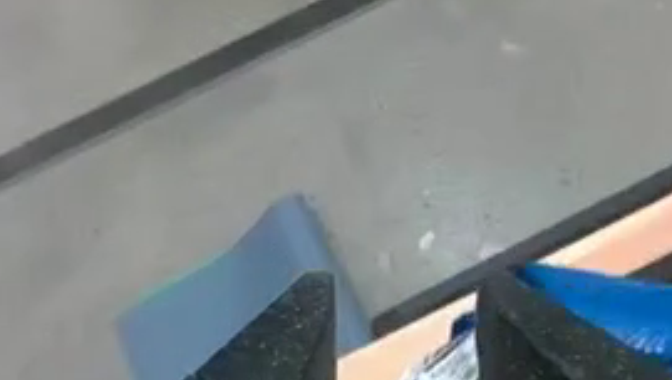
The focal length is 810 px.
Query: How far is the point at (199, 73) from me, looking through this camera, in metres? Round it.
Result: Approximately 1.56 metres
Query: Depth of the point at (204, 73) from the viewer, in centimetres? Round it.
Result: Approximately 156 centimetres
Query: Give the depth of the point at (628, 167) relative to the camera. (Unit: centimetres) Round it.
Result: Approximately 117 centimetres
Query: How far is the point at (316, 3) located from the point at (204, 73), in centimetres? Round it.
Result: Approximately 26 centimetres
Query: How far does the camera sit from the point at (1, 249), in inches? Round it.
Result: Approximately 58 inches
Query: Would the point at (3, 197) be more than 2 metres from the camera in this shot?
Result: Nope
